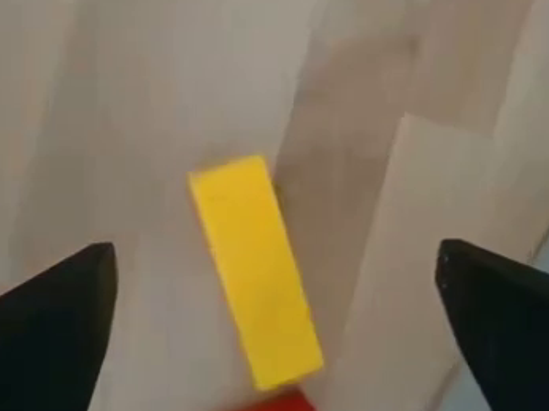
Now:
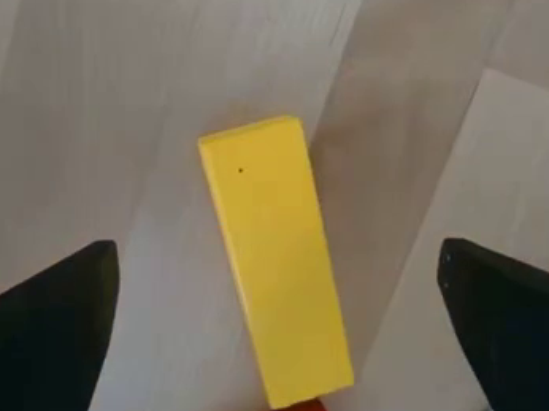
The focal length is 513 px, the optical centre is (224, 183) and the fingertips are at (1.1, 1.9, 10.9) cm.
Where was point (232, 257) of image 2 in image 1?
[219, 267]
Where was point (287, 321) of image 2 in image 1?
[267, 315]
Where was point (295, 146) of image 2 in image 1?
[261, 178]
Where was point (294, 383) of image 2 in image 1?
[276, 367]
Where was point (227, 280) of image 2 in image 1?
[216, 286]
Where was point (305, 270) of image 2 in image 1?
[278, 277]
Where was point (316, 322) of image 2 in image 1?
[289, 315]
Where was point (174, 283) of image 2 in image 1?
[173, 293]
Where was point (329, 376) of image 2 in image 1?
[303, 361]
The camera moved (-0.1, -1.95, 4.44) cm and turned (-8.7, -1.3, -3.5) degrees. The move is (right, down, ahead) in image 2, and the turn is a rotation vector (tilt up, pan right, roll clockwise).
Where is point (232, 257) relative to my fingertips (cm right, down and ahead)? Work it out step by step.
Match in image 1: (219, 267)
Lens distortion: small
Without the rotation = (219, 267) rotated by (8.7, 1.3, 3.5) degrees = (228, 188)
Disparity in y = 188 - 257 = -69 px
Pixels from centre = 188 - 183 = 5 px
Depth = (focal length * move down - pixels from centre * move ahead) / disparity = (513 * (-1.95) - 5 * 4.44) / (-69) = (-1000.35 - 22.2) / (-69) = -1022.55 / (-69) = 14.8 cm
Right of the camera = (x - centre x) * depth / focal length = (232 - 224) * 14.8 / 513 = 0.2 cm
Down from the camera = (y - centre y) * depth / focal length = (257 - 183) * 14.8 / 513 = 2.1 cm
From the fingertips = (right, down, depth) - fingertips = (0.2, 2.1, 14.8) - (1.1, 1.9, 10.9) = (-0.9, 0.2, 3.9) cm
Would closing now pinch that exact spot? no
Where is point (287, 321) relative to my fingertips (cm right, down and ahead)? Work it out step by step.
Match in image 1: (267, 315)
Lens distortion: small
Without the rotation = (267, 315) rotated by (8.7, 1.3, 3.5) degrees = (272, 237)
Disparity in y = 237 - 321 = -84 px
Pixels from centre = 237 - 183 = 54 px
Depth = (focal length * move down - pixels from centre * move ahead) / disparity = (513 * (-1.95) - 54 * 4.44) / (-84) = (-1000.35 - 239.76) / (-84) = -1240.11 / (-84) = 14.8 cm
Right of the camera = (x - centre x) * depth / focal length = (287 - 224) * 14.8 / 513 = 1.8 cm
Down from the camera = (y - centre y) * depth / focal length = (321 - 183) * 14.8 / 513 = 4.0 cm
From the fingertips = (right, down, depth) - fingertips = (1.8, 4.0, 14.8) - (1.1, 1.9, 10.9) = (0.7, 2.1, 3.9) cm
Would closing now pinch that exact spot? no
